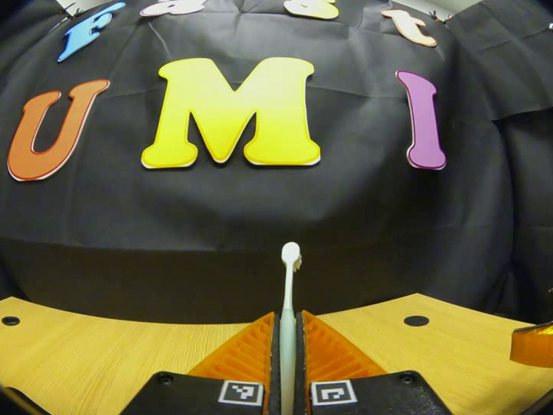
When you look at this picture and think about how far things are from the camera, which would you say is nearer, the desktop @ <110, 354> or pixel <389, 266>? The desktop @ <110, 354>.
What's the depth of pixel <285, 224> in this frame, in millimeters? 470mm.
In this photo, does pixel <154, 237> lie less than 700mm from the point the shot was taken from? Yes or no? Yes.
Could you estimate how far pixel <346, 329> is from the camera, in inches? 16.0in.
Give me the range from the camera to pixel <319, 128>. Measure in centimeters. 49.0cm.
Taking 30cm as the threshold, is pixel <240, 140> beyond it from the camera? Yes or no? Yes.
